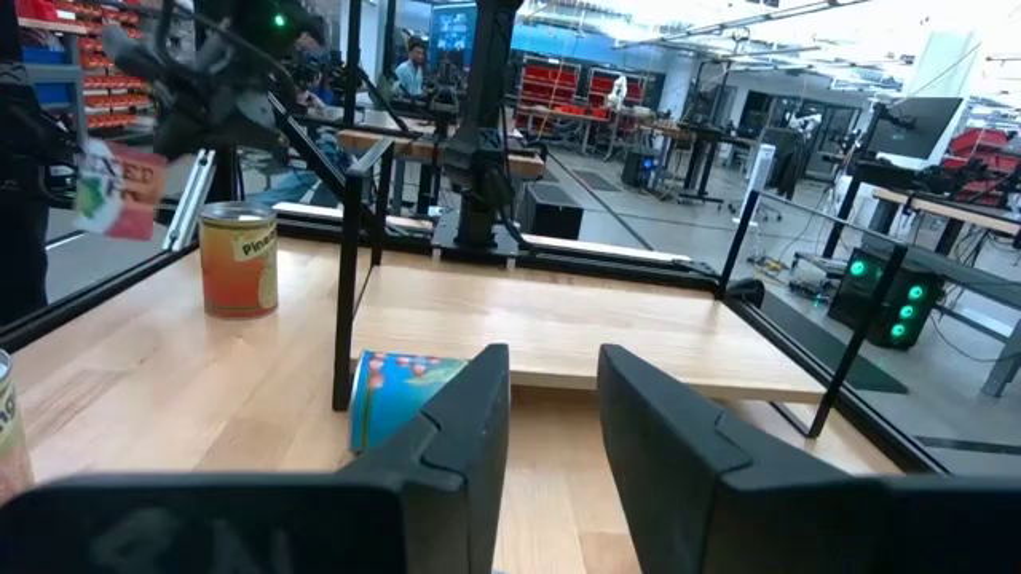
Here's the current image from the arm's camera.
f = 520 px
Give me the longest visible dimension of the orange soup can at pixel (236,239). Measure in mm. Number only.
108
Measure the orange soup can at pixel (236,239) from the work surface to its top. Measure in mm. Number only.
98
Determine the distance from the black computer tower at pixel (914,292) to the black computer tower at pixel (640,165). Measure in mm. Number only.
2004
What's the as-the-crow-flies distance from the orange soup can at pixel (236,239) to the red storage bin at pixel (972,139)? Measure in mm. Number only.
4046
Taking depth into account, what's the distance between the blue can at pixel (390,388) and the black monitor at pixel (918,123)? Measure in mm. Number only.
3806
